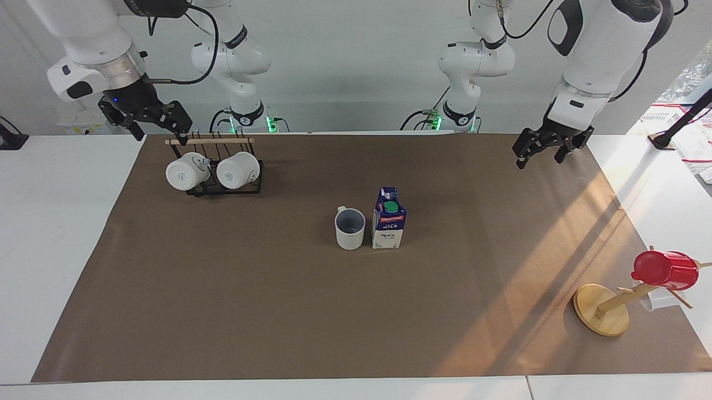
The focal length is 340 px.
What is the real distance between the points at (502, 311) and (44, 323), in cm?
114.3
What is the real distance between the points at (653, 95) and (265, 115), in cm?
214.5
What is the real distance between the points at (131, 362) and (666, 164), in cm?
174.1
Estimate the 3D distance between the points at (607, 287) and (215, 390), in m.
1.017
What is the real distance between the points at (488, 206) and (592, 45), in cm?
60.3
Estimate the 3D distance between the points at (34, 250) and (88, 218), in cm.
14.7
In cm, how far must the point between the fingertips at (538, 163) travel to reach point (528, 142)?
11.1
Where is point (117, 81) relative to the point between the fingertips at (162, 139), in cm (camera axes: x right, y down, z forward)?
3.1, -5.8, -17.6
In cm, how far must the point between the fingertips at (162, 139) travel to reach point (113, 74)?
19.9
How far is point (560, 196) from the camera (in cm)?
110.2
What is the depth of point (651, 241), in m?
1.017
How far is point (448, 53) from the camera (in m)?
1.115
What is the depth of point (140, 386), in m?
0.765
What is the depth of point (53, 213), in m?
1.021
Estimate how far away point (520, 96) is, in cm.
191.8
